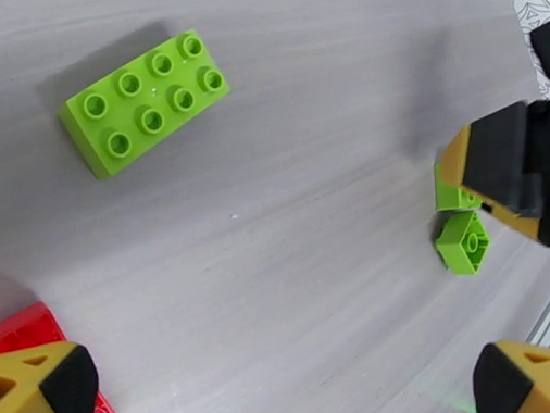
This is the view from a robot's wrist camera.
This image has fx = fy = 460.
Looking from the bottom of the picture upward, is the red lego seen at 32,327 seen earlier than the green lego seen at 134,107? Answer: Yes.
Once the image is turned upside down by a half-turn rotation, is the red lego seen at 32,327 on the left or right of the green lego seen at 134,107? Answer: Right.
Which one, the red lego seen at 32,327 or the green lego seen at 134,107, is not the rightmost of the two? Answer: The red lego.
